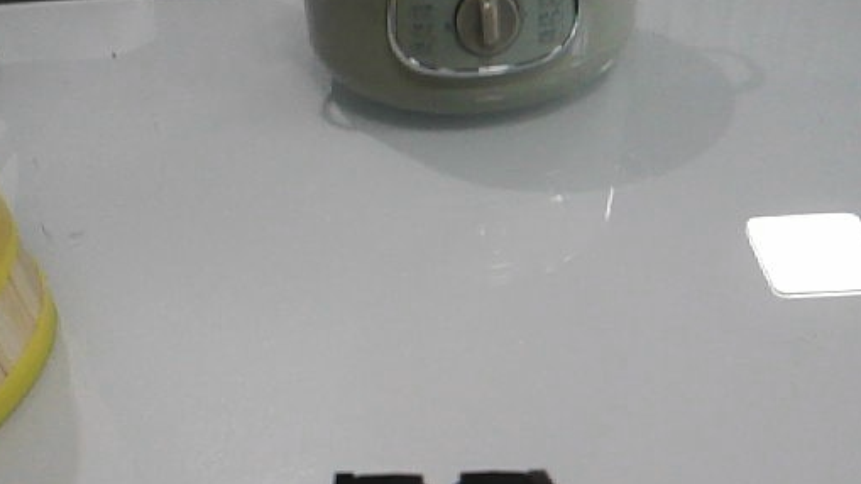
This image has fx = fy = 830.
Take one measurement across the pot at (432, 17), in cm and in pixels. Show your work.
Physical size: about 22.8 cm
Opposite edges: (308, 18), (633, 18)
Apparent size = 633 - 308 = 325 px
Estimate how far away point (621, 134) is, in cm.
57.0
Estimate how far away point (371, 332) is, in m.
0.433
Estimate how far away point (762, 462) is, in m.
0.365
